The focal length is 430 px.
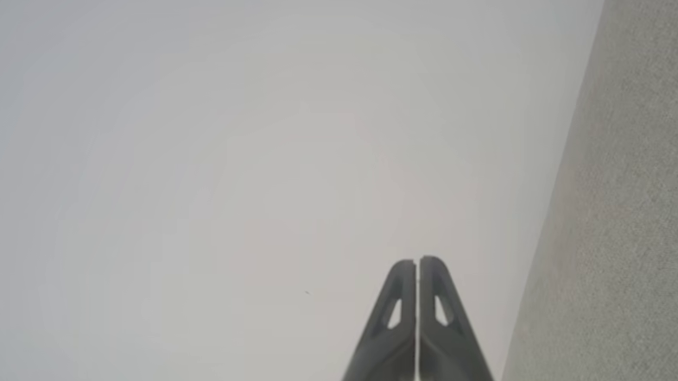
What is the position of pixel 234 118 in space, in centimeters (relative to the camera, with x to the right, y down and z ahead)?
(-12.8, -8.9, 55.9)

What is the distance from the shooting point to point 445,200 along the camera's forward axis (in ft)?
1.91

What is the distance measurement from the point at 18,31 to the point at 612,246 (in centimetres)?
63.4

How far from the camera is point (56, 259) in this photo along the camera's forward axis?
2.227 feet

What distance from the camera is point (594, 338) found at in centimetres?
27.2

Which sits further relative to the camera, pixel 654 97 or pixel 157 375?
pixel 157 375

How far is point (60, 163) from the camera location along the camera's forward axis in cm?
60.2

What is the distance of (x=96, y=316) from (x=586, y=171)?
0.74m

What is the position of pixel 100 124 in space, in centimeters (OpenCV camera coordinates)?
(-29.0, -8.1, 57.2)

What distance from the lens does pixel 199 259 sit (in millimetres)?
661

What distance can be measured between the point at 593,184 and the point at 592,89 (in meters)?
0.08

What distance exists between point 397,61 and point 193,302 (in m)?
0.48

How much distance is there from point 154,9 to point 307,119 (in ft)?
0.67

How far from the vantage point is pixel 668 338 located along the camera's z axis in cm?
18.7

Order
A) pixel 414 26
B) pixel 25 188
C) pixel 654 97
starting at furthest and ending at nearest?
pixel 25 188 → pixel 414 26 → pixel 654 97

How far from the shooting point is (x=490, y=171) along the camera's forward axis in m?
0.56

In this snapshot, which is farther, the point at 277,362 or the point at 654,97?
the point at 277,362

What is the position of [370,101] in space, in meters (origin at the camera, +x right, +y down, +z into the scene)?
(0.040, -0.111, 0.533)

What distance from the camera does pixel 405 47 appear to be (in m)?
0.50

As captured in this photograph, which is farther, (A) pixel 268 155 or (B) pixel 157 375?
(B) pixel 157 375

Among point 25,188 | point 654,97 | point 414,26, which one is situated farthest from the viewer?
point 25,188

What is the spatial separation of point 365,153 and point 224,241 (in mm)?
246

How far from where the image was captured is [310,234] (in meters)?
0.62
